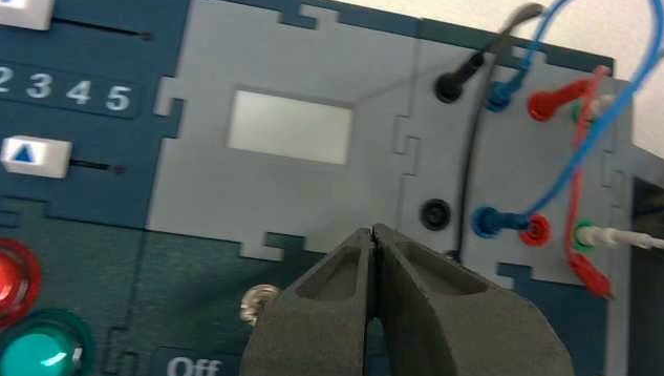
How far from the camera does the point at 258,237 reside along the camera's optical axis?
17.8cm

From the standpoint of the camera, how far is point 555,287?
0.192 m

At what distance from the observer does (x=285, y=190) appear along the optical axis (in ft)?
0.594

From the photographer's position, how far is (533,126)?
197mm

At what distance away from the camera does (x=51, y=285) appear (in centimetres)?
16.7

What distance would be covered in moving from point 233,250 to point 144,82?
7.5 cm

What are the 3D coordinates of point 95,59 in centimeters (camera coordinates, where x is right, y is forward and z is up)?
(-9.2, 17.6, 5.0)

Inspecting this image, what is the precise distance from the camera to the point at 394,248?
4.58 inches

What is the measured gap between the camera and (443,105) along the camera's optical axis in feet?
0.633

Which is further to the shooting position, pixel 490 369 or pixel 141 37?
pixel 141 37

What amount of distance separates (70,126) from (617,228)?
0.229m

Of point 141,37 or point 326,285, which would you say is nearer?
point 326,285

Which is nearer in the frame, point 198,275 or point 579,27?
point 198,275

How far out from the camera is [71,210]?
0.558 ft

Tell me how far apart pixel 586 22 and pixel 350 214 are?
0.219 meters

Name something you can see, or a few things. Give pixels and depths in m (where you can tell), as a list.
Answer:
- metal toggle [257, 305]
- small display [290, 127]: 0.184 m

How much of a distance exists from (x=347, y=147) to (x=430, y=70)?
5.0 cm

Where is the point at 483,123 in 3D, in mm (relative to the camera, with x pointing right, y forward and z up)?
(66, 194, 28)
